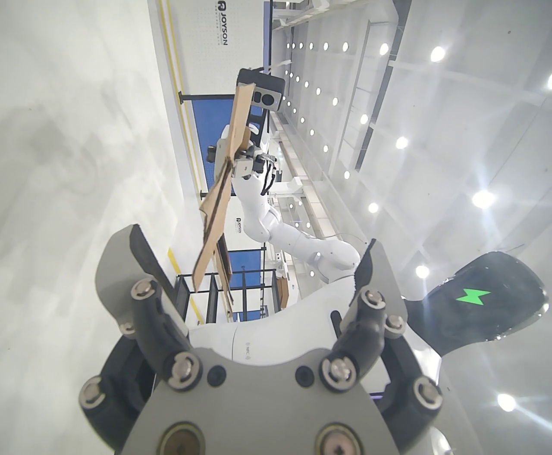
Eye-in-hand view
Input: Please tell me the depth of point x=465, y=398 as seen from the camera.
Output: 116.0 in
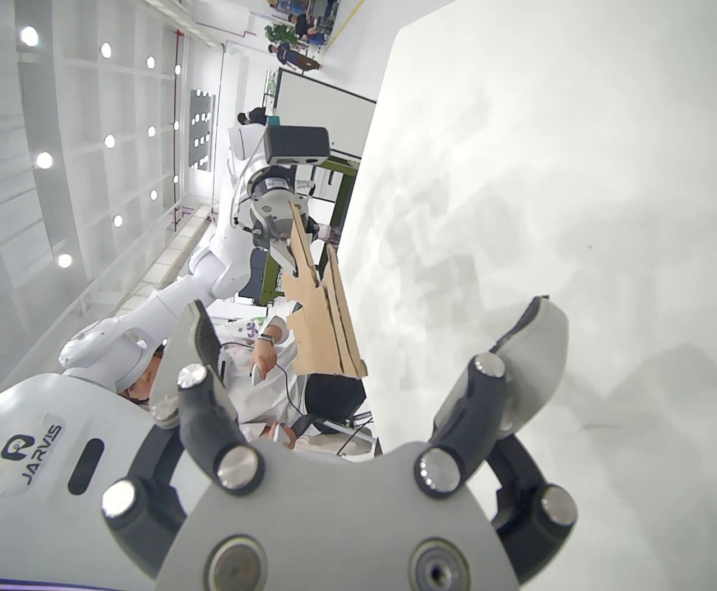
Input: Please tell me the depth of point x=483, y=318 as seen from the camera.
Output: 9.8 in
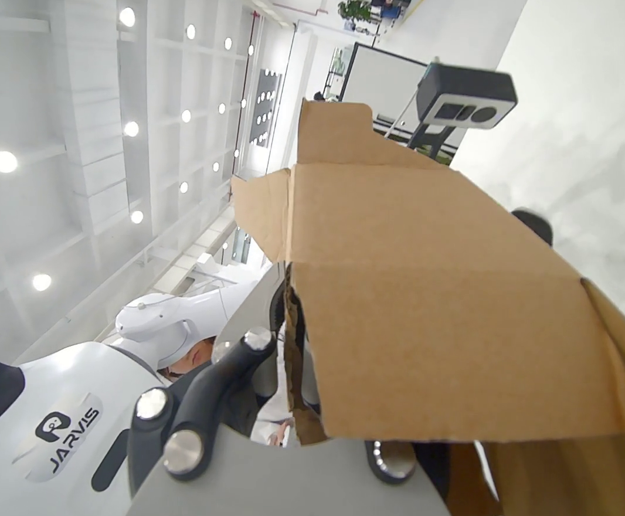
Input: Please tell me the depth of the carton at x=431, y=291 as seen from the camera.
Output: 2.7 in
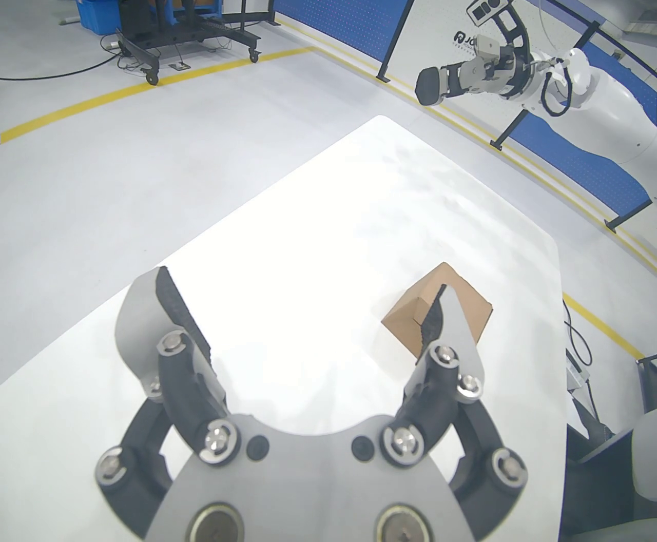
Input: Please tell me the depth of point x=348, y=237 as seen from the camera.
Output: 15.5 in
